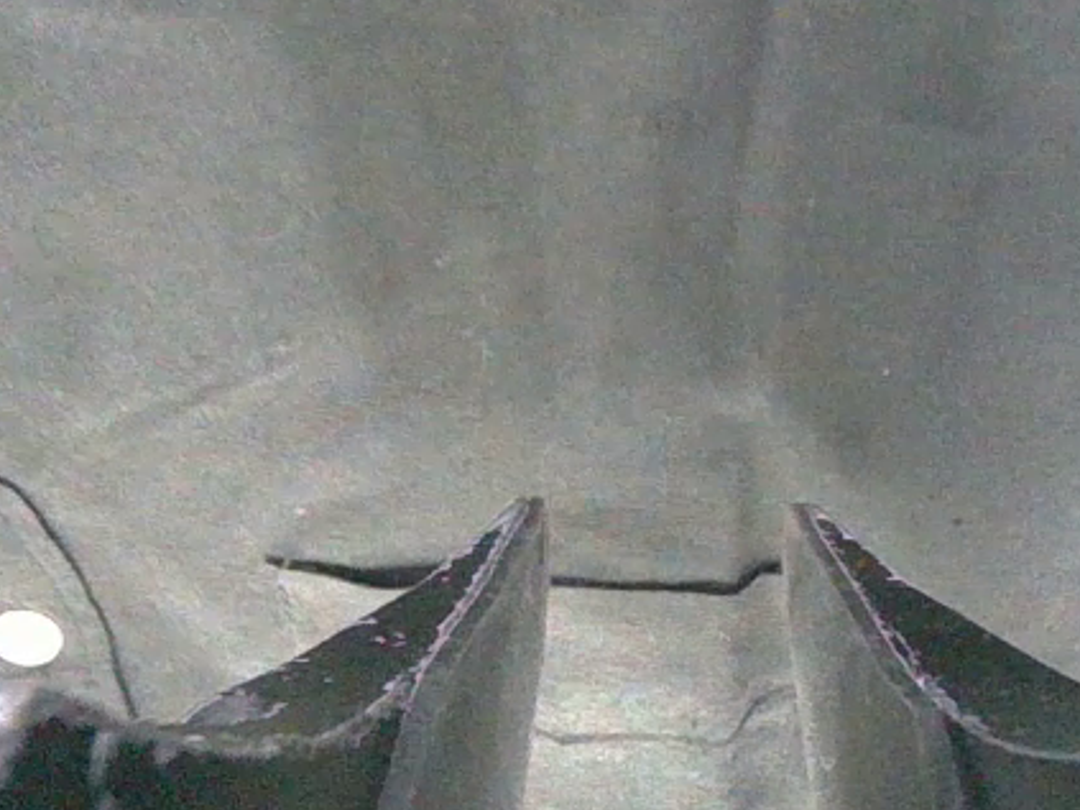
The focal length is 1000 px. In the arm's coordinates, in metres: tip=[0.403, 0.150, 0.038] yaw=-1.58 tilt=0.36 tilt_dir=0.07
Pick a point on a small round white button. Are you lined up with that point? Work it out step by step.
Small round white button: pixel (21, 640)
Going straight down, the gripper lands at: (670, 448)
Offset right in the image ≈ -0.127 m
Offset up in the image ≈ -0.043 m
Image right, in the arm's axes = (cos(yaw), sin(yaw)) = (cos(-1.58), sin(-1.58)) = (-0.009, -1.000)
Image up, in the arm's axes = (-sin(yaw), cos(yaw)) = (1.000, -0.009)
Move = offset right × image right + offset up × image up = -0.127 × (-0.009, -1.000) + (-0.043) × (1.000, -0.009) = (-0.042, 0.127) m
Target = tip + move = (0.403, 0.150) + (-0.042, 0.127) = (0.361, 0.277) m
Distance to move = √((-0.042)² + 0.127²) = 0.134 m
Lined up (within 0.02 m)? 0.134 ≥ 0.02, so no
